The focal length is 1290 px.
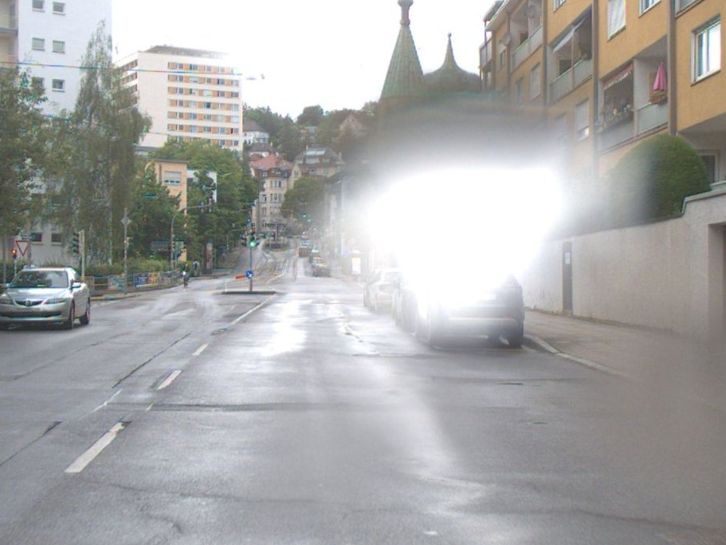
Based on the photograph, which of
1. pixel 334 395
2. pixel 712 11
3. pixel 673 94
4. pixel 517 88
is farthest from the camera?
pixel 517 88

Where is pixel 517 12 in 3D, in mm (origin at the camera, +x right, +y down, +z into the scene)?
(7495, -12009, 62552)

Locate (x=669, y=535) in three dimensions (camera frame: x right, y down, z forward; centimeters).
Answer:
(184, 150, 778)

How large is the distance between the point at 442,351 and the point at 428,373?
213 inches

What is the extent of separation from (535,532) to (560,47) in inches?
1671

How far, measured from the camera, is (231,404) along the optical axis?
47.6 feet

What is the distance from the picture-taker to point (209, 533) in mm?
7747

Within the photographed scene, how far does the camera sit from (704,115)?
34.3m

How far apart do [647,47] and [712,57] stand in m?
5.49

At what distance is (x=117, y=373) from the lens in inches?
714

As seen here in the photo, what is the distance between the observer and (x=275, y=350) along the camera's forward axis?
908 inches

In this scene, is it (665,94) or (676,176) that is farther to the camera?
(665,94)

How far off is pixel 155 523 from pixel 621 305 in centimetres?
2329

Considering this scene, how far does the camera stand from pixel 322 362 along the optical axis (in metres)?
20.0

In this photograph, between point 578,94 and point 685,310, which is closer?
point 685,310

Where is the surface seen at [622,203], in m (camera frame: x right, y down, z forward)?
(6.24, -1.58, 31.17)

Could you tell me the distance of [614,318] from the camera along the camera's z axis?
101 feet

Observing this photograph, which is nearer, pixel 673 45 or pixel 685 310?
pixel 685 310

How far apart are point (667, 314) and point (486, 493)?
17872 millimetres

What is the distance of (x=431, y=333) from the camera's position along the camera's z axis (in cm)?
2571

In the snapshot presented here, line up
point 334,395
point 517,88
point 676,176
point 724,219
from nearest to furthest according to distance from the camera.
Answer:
point 334,395
point 724,219
point 676,176
point 517,88

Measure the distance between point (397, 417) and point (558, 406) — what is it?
8.32ft

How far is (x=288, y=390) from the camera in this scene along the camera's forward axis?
1590cm
